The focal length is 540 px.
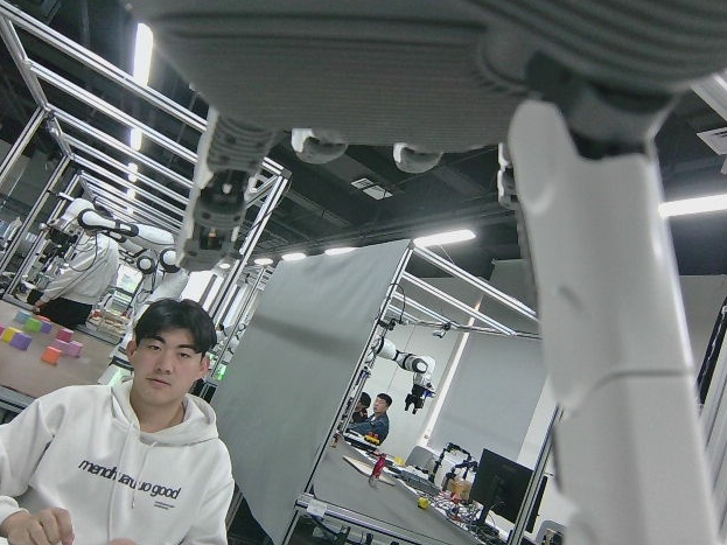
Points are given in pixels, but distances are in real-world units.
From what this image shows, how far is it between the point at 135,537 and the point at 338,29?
1.40 m

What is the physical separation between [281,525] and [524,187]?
2416 mm

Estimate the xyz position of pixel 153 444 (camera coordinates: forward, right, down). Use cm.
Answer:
(132.1, -51.3, 41.9)

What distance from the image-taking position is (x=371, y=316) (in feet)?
8.19

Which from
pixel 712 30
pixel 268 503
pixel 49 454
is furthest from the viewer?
pixel 268 503

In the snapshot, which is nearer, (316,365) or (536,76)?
(536,76)

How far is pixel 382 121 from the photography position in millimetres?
113

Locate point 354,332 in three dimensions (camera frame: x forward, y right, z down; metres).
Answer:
(2.569, -0.044, 0.284)

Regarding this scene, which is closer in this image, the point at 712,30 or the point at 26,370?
the point at 712,30

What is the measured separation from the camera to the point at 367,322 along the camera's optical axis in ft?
8.21

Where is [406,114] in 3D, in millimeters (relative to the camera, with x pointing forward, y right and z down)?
(110, 9, -32)

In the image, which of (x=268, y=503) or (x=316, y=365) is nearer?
(x=268, y=503)

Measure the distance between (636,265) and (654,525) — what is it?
51mm

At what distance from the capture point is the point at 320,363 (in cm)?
269.6

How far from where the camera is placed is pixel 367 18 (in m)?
0.08

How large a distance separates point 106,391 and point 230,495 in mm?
415

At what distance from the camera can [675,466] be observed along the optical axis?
9.9 cm

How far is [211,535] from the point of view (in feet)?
4.35

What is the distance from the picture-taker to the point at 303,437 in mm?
2453

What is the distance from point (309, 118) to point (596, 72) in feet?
0.18

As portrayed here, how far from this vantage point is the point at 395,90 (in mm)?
100

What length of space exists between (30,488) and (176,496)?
1.019 ft

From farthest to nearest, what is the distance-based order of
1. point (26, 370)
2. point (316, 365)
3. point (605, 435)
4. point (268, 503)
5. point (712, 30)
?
point (316, 365), point (268, 503), point (26, 370), point (605, 435), point (712, 30)
